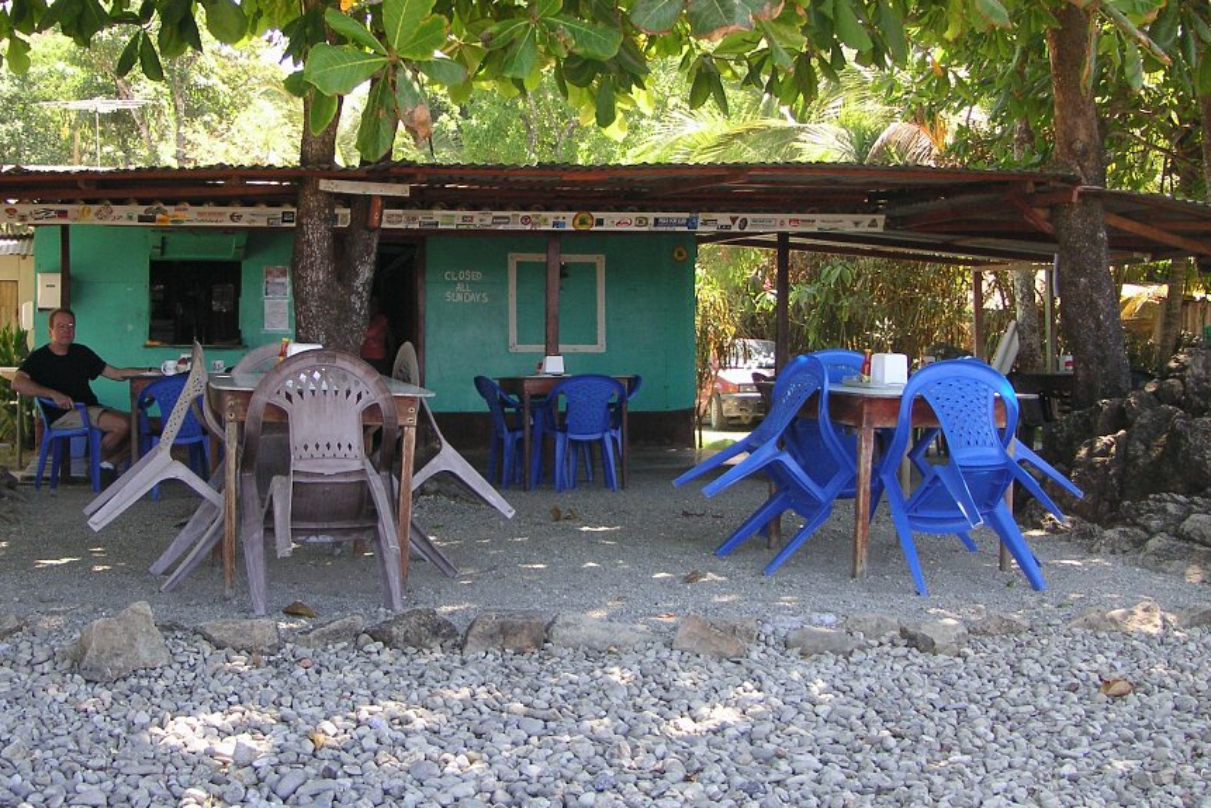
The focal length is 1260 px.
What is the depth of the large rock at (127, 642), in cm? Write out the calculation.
Endpoints: (74, 669), (160, 631)
Real size ~ 31.6 cm
Size in the image = sqrt((160 - 74)**2 + (669 - 631)**2) = 94 px
Distance from the camera = focal length * real size / size in the image = 1260 * 31.6 / 94 = 423.6 cm
